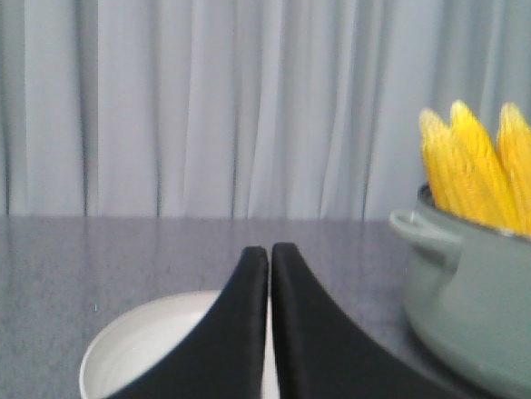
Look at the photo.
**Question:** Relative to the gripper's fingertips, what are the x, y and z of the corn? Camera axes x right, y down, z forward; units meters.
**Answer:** (0.262, -0.032, 0.351)

